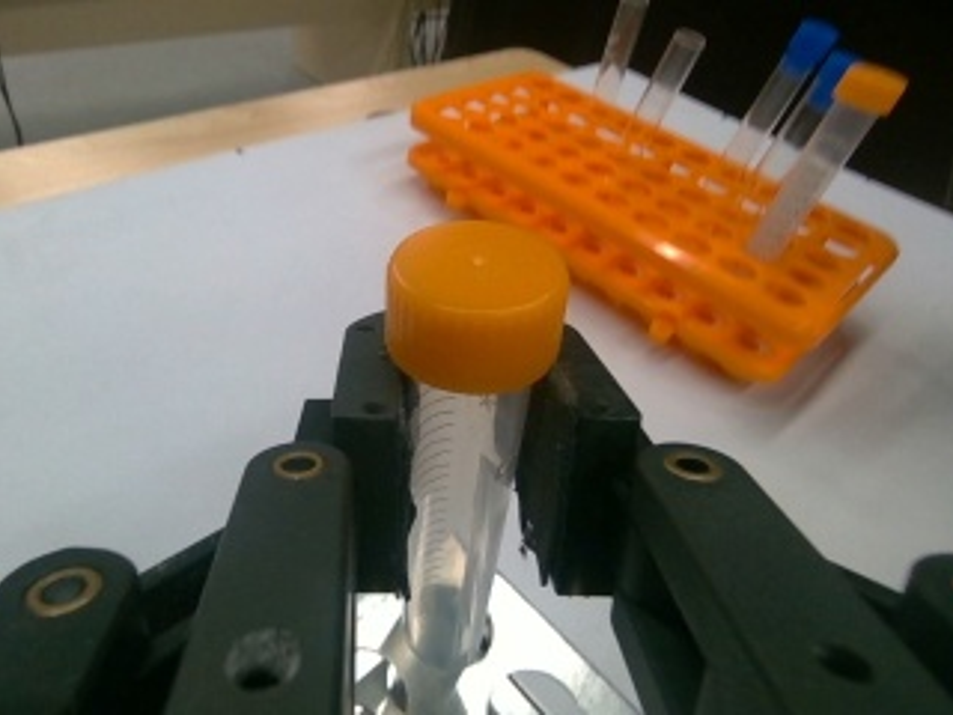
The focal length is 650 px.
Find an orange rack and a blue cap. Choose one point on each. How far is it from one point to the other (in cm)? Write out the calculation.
Orange rack: pixel (540, 159), depth: about 35.0 cm
Blue cap: pixel (814, 40), depth: about 28.1 cm
Gap across the image: about 10.9 cm
Depth gap = 35.0 - 28.1 = 6.9 cm
Total distance = sqrt(gap across the image^2 + depth gap^2) = sqrt(10.9^2 + 6.9^2) = 12.9 cm
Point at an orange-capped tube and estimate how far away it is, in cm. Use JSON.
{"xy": [489, 332], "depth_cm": 7.8}
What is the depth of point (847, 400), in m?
0.30
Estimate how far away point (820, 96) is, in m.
0.28
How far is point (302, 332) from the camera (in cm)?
29.8
